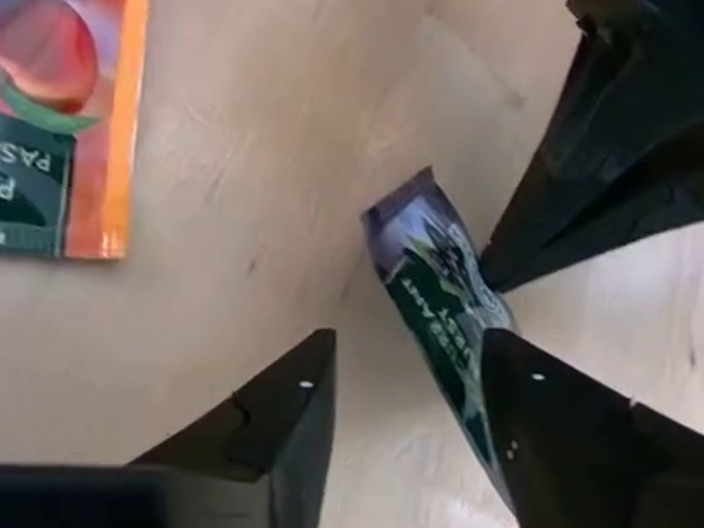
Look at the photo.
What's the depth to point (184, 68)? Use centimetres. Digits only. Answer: 12.6
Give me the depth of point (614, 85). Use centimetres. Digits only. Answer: 12.2
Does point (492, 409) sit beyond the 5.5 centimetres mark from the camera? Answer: Yes
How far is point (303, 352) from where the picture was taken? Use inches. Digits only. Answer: 3.6
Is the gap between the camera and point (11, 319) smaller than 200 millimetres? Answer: Yes
